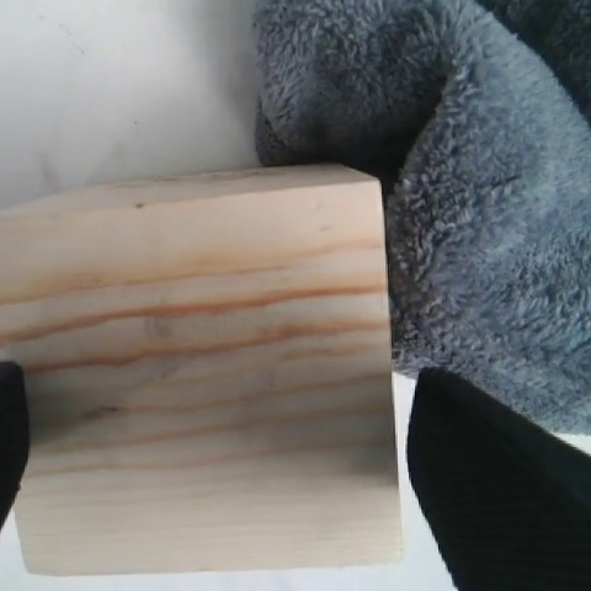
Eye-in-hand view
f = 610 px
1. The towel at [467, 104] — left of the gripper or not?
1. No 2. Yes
1. No
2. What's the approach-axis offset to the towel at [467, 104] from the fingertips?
15 mm.
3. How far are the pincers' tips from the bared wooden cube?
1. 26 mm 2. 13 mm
1. 26 mm
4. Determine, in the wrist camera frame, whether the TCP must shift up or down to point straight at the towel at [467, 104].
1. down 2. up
2. up
